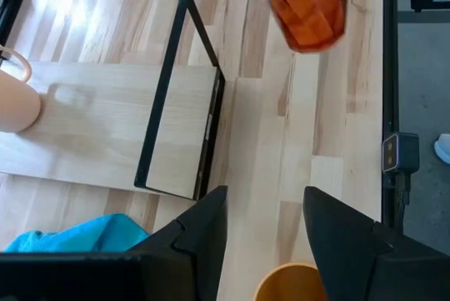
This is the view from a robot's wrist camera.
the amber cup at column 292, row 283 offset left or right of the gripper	right by 4.5 cm
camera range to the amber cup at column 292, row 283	32.6 cm
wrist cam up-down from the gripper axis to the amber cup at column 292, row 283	down by 20.5 cm
